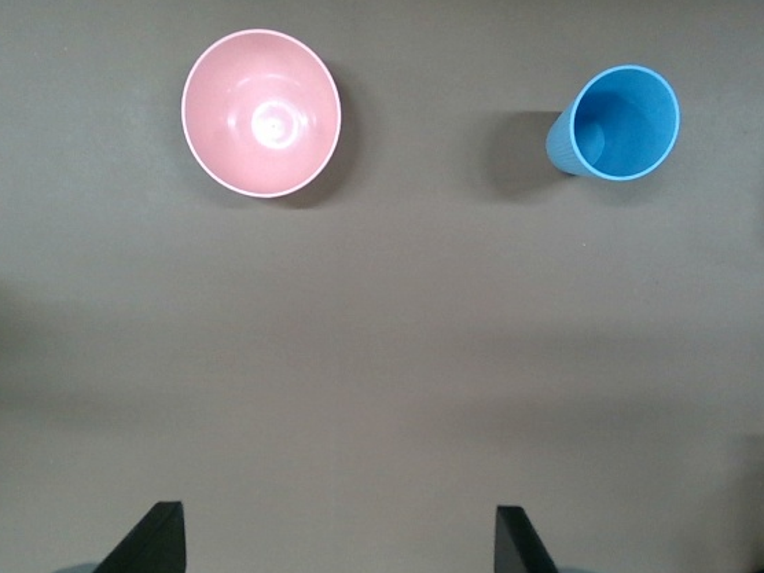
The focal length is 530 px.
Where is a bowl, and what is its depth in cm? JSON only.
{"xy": [261, 98], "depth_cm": 48.4}
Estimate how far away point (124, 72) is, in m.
0.49
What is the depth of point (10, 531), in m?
0.58
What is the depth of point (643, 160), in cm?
42.6
